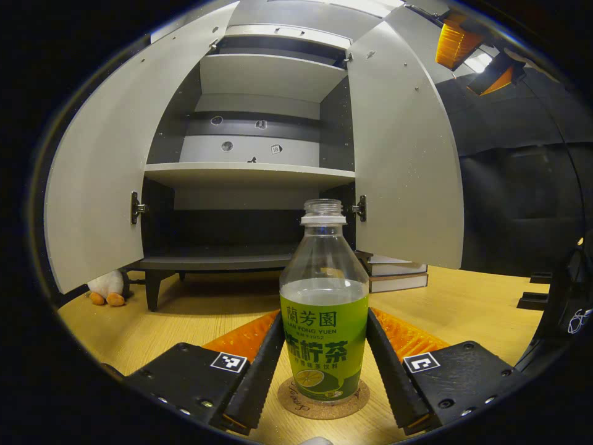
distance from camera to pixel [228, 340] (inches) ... 3.7
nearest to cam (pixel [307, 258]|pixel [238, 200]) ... pixel [307, 258]
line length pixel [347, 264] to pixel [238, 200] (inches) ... 20.2
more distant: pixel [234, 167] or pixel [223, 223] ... pixel [223, 223]
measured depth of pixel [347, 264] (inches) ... 4.4
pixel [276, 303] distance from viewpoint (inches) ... 16.6
